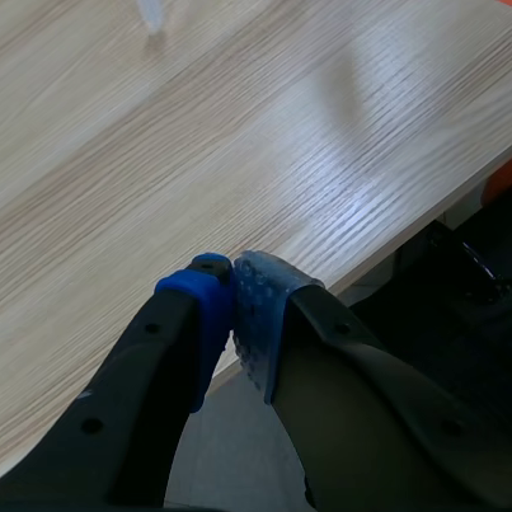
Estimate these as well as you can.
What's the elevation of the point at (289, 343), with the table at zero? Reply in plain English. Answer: Its height is 15.4 centimeters.
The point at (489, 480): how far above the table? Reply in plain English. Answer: Its height is 17.9 centimeters.
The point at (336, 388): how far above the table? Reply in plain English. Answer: It's 16.4 centimeters up.
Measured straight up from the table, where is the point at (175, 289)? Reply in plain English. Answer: It's 16.1 centimeters up.
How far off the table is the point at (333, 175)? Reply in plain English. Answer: Its height is 0.0 centimeters.
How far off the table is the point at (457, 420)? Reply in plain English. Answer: It's 17.2 centimeters up.
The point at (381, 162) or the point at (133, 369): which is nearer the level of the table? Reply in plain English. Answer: It's the point at (381, 162).
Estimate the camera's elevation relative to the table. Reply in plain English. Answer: It's 25.0 centimeters up.
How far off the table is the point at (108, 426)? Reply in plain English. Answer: Its height is 18.8 centimeters.
